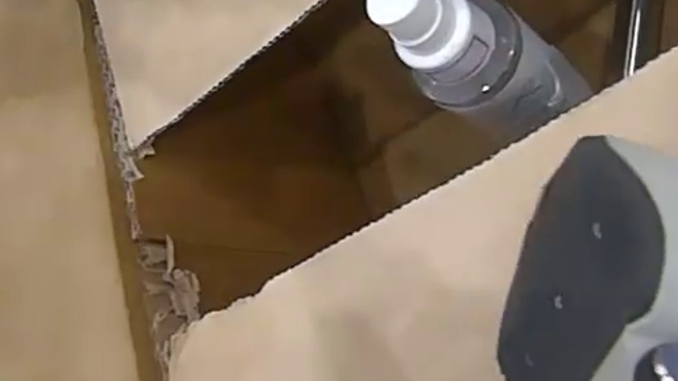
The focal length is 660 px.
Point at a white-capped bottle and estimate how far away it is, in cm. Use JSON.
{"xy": [458, 57], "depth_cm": 20.0}
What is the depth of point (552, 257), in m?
0.088
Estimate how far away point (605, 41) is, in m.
0.277
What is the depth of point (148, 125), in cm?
22.9
